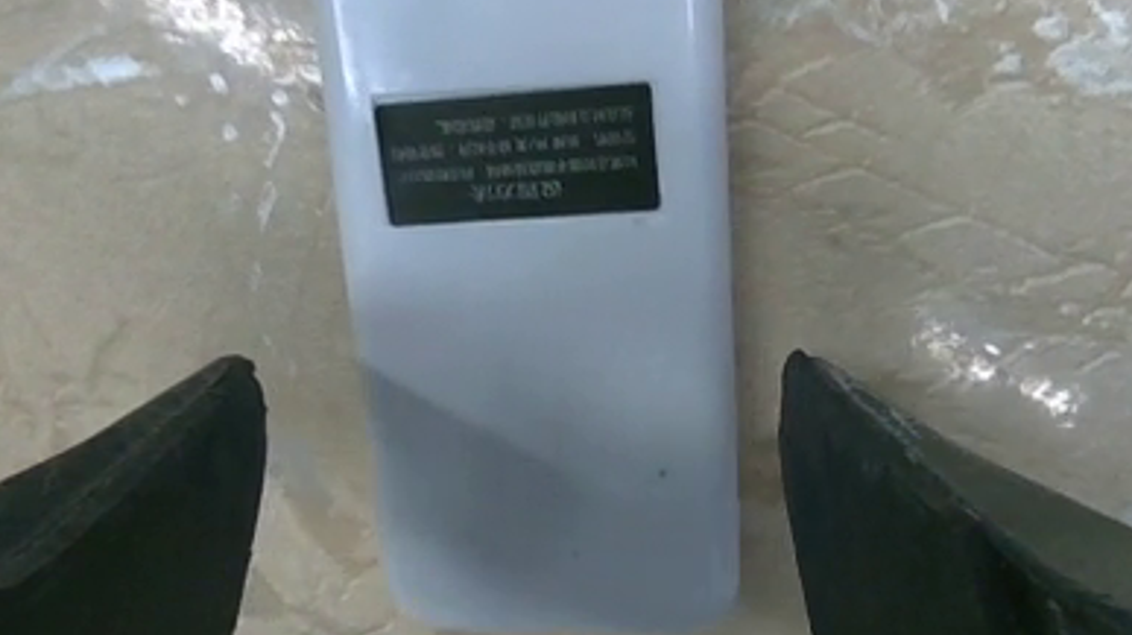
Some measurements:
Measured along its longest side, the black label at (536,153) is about 3.6 cm.
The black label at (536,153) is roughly 1.6 cm across.
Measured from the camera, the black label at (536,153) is 15.2 cm away.
